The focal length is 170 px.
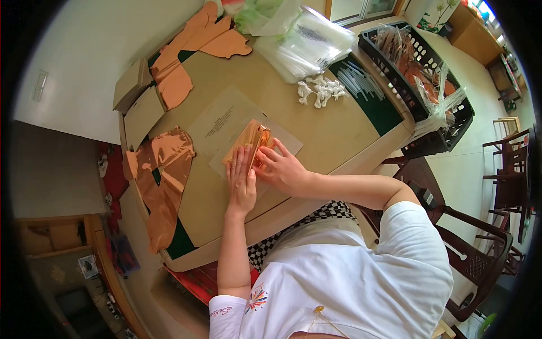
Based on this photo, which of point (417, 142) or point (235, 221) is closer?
point (235, 221)

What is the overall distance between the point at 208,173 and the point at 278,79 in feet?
1.027

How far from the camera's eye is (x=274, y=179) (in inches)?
14.24

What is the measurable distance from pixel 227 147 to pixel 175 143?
0.177 metres

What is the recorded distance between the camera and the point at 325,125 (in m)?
0.404

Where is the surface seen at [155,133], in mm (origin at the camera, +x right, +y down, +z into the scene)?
(-402, -117, 473)

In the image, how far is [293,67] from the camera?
411 mm

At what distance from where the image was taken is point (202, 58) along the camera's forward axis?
1.546 ft

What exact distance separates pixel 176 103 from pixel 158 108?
0.064 m

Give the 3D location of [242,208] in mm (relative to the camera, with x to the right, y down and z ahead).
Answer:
(-70, 86, 362)

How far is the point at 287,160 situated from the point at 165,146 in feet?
1.264

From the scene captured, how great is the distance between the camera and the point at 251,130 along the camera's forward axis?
16.44 inches

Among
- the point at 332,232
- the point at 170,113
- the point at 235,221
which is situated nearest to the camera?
the point at 235,221

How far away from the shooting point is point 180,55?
498 millimetres

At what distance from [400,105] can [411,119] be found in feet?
0.166

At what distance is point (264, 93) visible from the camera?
42.9 centimetres

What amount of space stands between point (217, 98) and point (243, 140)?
0.160 meters

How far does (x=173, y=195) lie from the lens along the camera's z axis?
44.7cm

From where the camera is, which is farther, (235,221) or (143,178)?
(143,178)

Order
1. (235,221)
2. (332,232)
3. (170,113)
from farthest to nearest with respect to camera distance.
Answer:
1. (170,113)
2. (332,232)
3. (235,221)

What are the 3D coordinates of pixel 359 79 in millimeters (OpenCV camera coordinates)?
(238, -250, 405)

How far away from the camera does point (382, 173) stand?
1.086 meters
